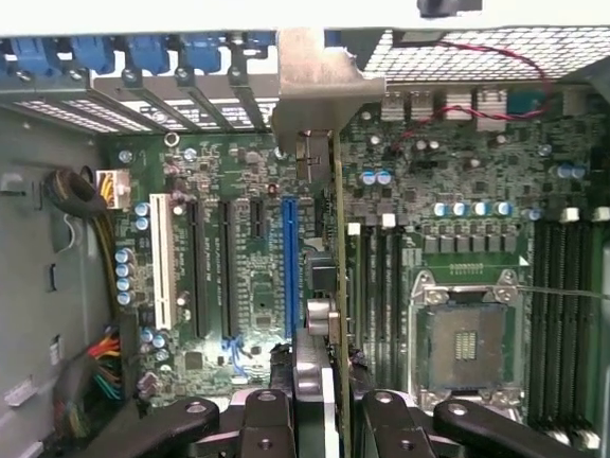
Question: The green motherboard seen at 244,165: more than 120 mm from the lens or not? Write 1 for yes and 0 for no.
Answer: 1

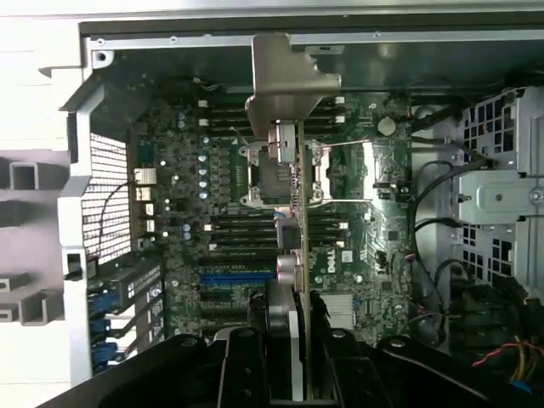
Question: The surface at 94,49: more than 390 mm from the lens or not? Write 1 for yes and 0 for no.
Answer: 0

